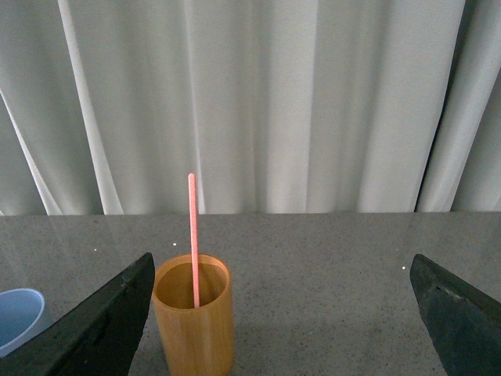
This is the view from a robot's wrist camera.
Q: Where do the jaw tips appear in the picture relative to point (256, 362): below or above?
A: above
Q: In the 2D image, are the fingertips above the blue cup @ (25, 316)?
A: yes
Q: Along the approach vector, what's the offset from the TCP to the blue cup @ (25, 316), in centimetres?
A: 14.4 centimetres
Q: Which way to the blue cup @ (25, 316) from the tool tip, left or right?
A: left
